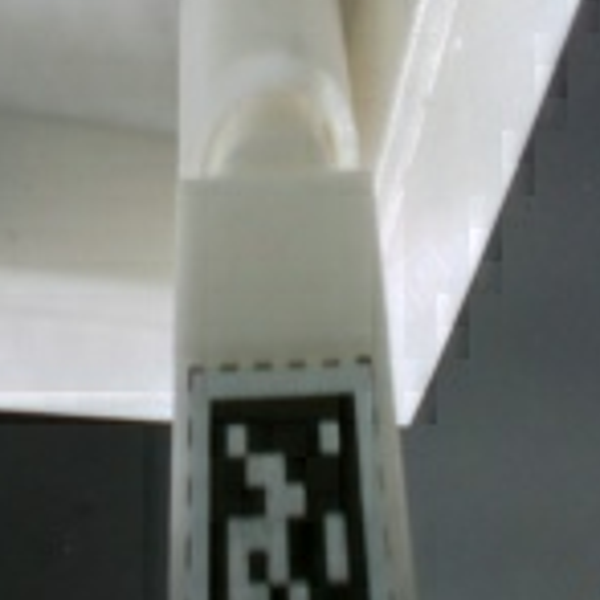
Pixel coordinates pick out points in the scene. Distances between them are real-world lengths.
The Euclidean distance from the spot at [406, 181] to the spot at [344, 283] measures 2 inches.
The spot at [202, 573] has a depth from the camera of 3 inches.
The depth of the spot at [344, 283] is 3 inches.
